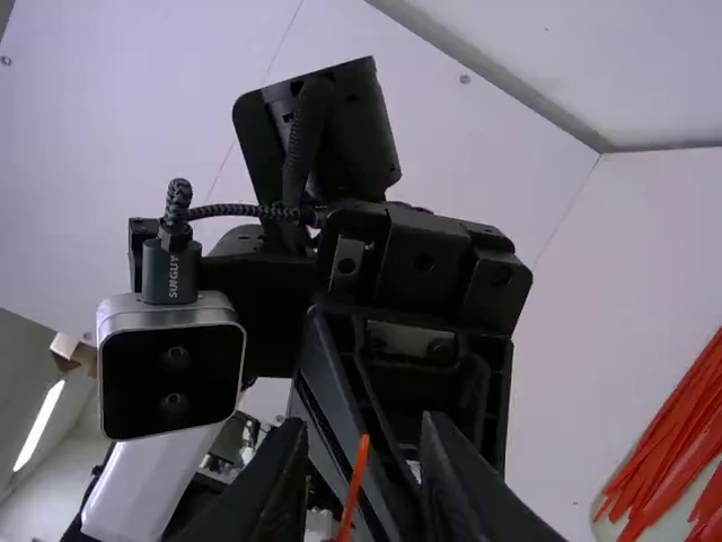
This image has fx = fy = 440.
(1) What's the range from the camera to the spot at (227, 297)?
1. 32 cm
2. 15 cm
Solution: 2
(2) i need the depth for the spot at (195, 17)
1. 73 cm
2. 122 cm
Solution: 1
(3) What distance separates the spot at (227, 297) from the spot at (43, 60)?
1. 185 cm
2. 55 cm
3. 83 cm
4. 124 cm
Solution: 3
